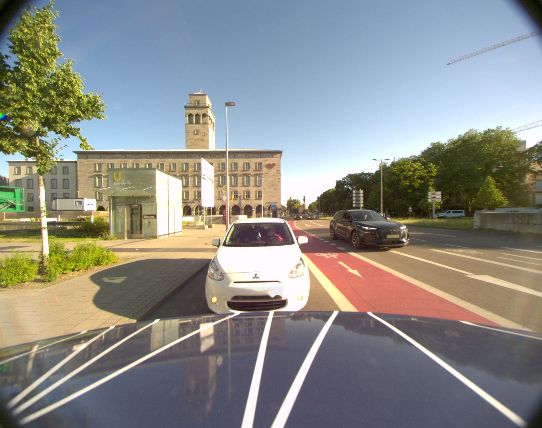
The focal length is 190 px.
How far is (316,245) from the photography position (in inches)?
383

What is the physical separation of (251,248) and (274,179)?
52.6 meters

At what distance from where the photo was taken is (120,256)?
715cm

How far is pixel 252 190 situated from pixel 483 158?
65.1 m

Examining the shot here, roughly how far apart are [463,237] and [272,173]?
159 ft

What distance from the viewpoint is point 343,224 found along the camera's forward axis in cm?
931

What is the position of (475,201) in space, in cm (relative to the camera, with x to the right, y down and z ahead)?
(2944, -210, 2751)

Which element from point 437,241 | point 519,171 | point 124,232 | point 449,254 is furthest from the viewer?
point 519,171

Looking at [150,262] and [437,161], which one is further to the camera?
[437,161]

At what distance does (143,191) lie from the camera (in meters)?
11.2

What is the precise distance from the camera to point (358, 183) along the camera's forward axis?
75.0m

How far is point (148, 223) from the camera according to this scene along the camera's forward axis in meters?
11.3

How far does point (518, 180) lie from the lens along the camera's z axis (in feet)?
164

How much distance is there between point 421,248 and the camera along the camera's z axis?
8.15 meters

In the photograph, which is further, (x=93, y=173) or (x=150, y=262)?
(x=93, y=173)

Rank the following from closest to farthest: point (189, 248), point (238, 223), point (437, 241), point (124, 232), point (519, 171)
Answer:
point (189, 248) < point (437, 241) < point (124, 232) < point (238, 223) < point (519, 171)

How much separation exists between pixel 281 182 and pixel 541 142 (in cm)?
6982

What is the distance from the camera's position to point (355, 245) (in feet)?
26.2

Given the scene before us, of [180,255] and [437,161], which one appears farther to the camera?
[437,161]

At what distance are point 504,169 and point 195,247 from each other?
77.0 metres

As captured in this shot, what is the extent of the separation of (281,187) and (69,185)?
74801 mm

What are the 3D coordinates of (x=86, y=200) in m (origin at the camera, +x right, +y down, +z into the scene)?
(-43.54, -3.58, 44.71)

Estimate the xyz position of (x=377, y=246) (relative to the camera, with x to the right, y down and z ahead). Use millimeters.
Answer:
(4163, 1201, 7526)
